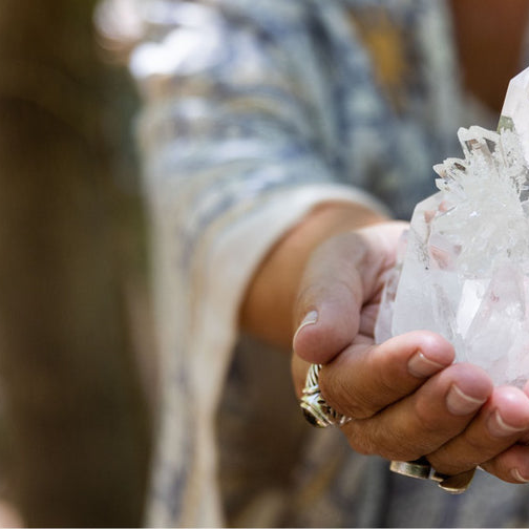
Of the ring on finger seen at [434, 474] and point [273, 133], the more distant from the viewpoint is point [273, 133].
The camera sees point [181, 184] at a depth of 70 cm.
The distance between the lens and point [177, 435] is 71 cm.
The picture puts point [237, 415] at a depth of 70 cm.
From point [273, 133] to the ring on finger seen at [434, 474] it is 25 cm.
